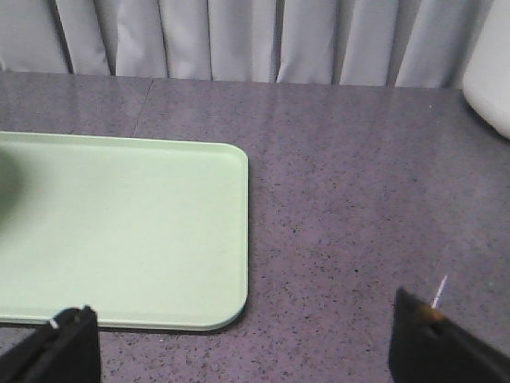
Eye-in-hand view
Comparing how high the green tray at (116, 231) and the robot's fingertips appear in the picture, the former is higher.
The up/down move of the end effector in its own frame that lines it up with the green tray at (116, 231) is 4 inches down.
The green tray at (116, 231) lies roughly 13 inches from the fingertips.
